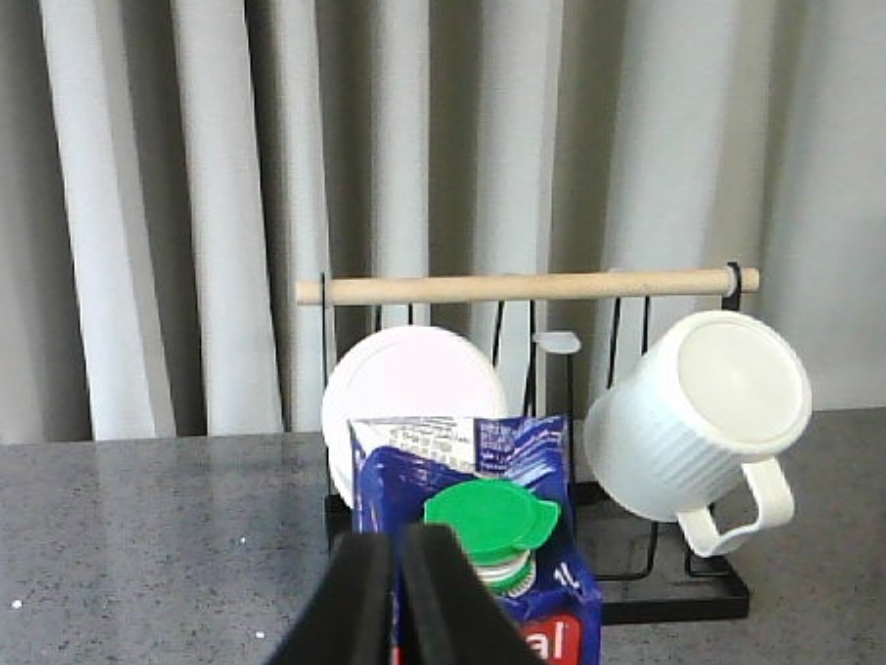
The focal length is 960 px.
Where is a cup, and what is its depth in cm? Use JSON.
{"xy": [712, 403], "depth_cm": 43.6}
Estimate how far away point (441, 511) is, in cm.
24.6
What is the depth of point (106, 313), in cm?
67.0
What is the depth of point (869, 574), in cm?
55.7
